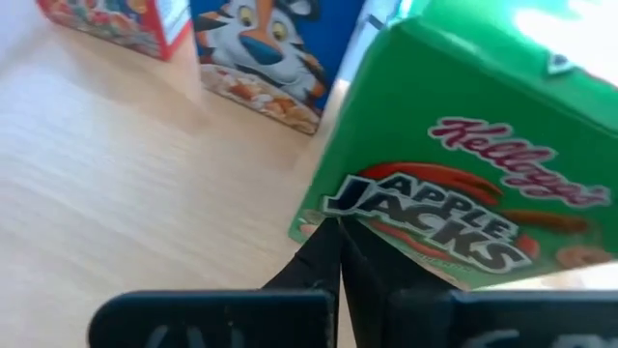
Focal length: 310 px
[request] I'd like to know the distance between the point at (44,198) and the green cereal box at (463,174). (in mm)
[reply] 168 mm
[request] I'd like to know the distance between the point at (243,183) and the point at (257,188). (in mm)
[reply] 7 mm
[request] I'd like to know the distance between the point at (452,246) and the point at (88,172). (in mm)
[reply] 159 mm
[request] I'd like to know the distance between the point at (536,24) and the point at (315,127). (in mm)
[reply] 126 mm
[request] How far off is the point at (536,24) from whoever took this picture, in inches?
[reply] I'd say 2.1 in.
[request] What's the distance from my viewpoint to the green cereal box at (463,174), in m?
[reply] Close to 0.069 m.
